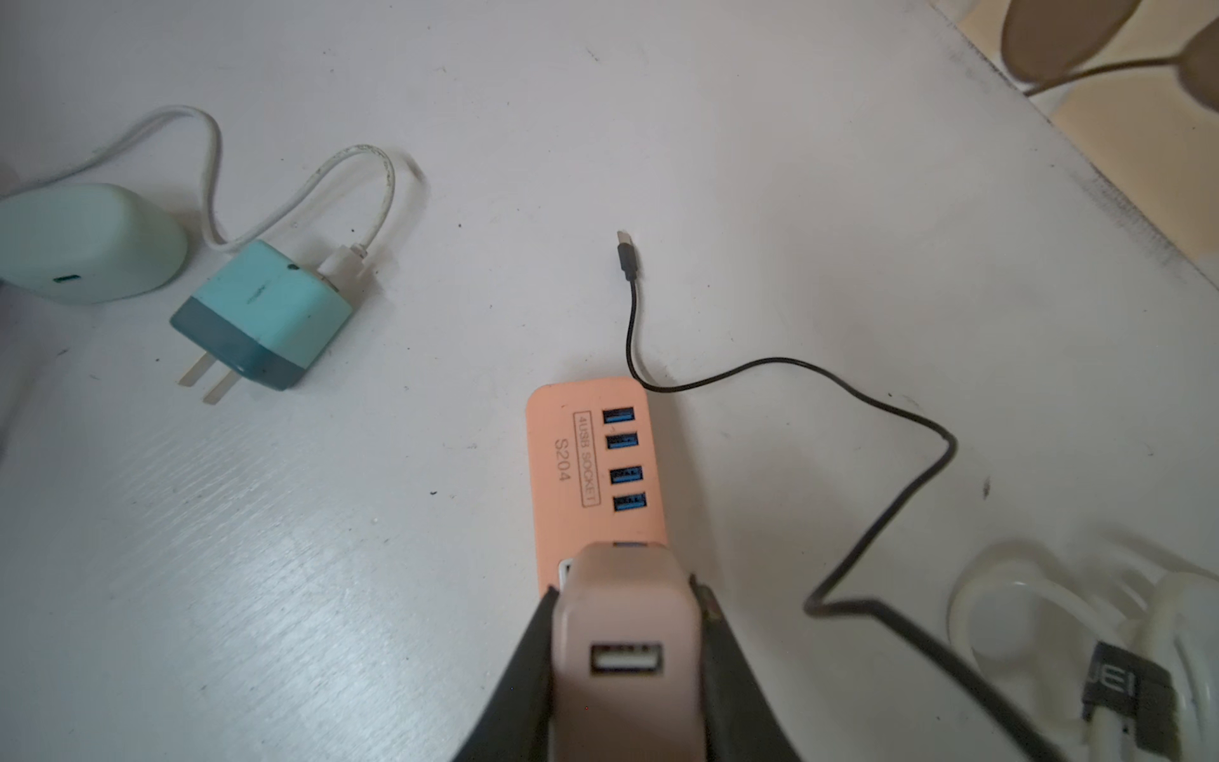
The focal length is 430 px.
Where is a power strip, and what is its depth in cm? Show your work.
Pixel: (594, 474)
Edge pixels: (532, 491), (658, 476)
Span in the image = sqrt((658 - 532)^2 + (491 - 476)^2) = 127 px
Actual span: about 4.9 cm
Depth = focal length * actual span / span in the image = 430 * 4.9 / 127 = 16.6 cm
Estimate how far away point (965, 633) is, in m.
0.194
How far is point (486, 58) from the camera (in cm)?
24.7
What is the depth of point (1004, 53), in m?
0.295
